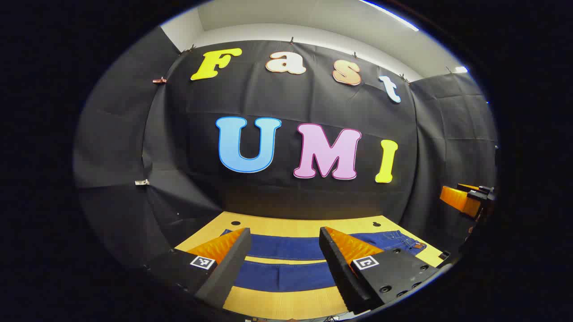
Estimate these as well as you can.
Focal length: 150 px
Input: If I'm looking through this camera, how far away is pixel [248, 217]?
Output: Maybe 82 cm.
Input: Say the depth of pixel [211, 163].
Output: I'd estimate 72 cm.
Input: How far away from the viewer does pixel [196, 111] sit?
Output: Roughly 66 cm from the viewpoint.
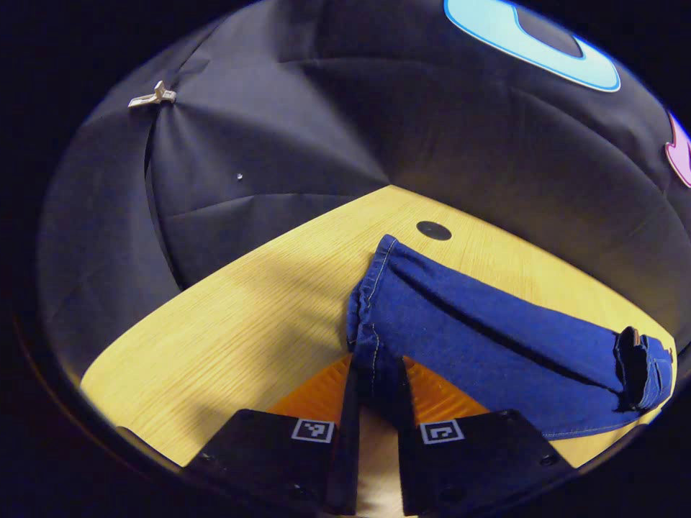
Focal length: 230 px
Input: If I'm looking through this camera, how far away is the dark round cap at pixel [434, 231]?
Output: Maybe 30 cm.
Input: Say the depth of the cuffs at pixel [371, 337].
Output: I'd estimate 15 cm.
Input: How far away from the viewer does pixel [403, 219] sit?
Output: Roughly 32 cm from the viewpoint.
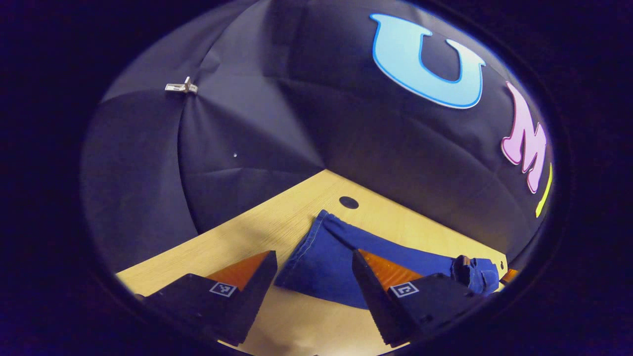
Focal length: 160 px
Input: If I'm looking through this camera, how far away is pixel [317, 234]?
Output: Maybe 25 cm.
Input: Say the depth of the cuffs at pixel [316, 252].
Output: I'd estimate 22 cm.
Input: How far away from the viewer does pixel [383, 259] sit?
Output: Roughly 12 cm from the viewpoint.
